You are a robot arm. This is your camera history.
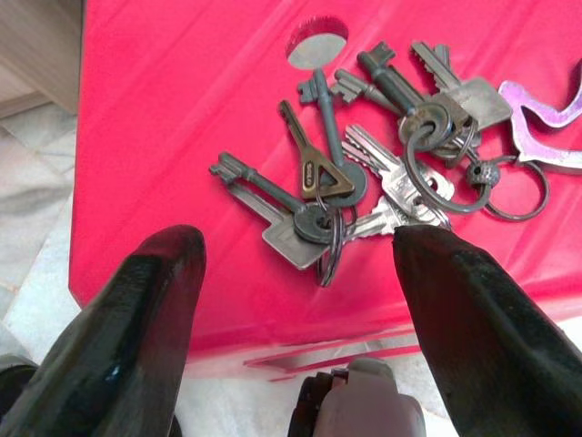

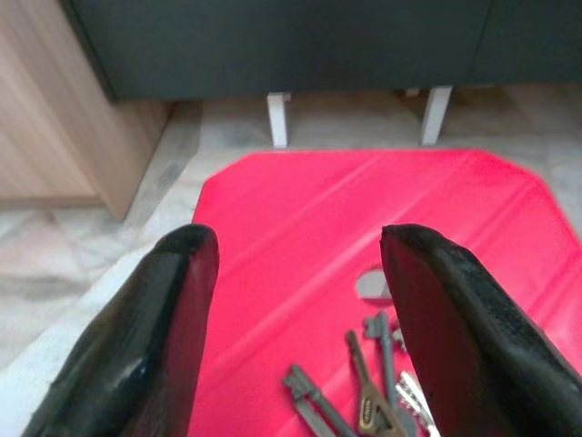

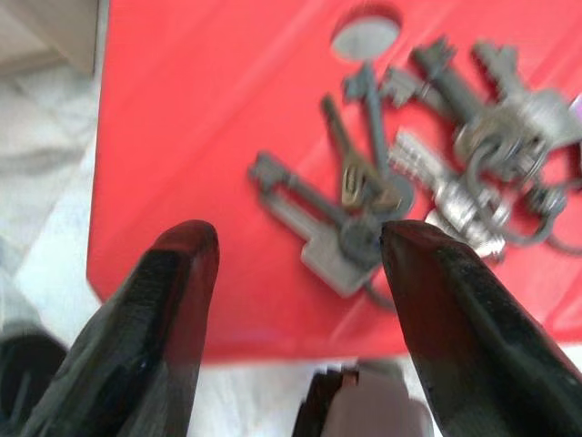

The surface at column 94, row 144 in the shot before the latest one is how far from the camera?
I'd say 30.5 in.
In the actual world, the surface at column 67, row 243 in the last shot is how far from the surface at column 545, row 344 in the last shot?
Around 30.7 in.
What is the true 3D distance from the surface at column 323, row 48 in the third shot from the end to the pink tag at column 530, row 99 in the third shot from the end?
I get 3.6 in.
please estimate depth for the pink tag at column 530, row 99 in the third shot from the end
It's about 5.3 in away.
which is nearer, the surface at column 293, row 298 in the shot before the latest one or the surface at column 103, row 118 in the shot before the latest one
The surface at column 293, row 298 in the shot before the latest one is in front.
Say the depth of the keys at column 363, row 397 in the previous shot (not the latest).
It's roughly 6.9 in from the lens.
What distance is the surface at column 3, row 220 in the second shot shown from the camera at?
The camera is 36.1 in from the surface at column 3, row 220 in the second shot shown.
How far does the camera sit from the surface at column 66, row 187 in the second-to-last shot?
It's roughly 31.6 in from the lens.
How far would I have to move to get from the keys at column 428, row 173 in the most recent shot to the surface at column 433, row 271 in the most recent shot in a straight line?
Around 2.4 in, point to point.
